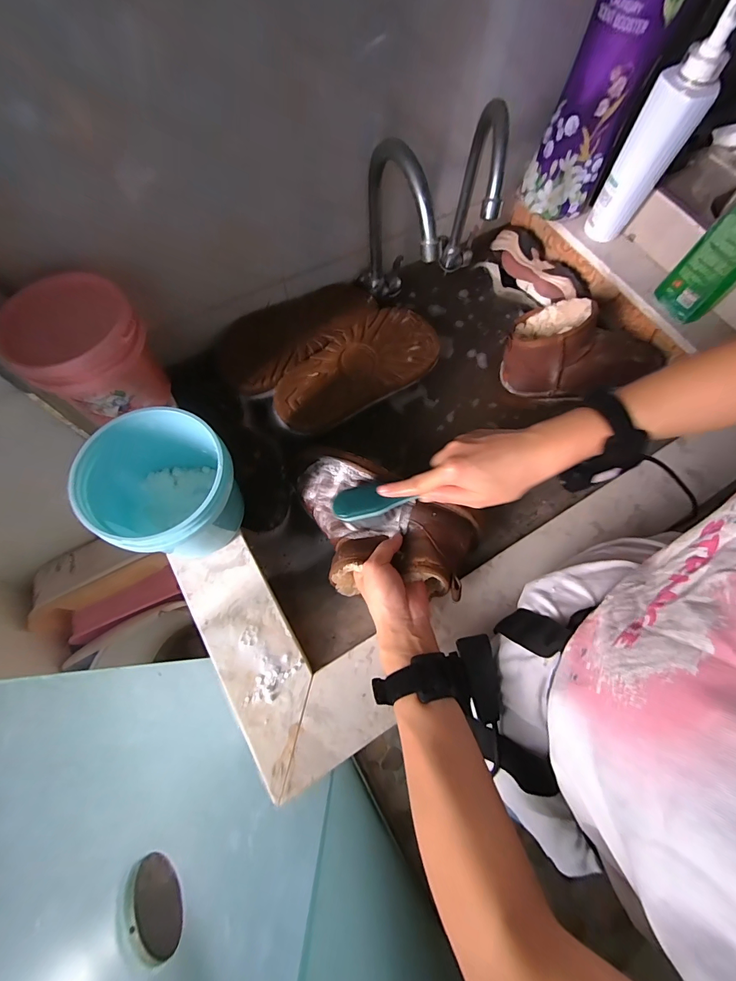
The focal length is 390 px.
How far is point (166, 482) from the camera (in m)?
0.312
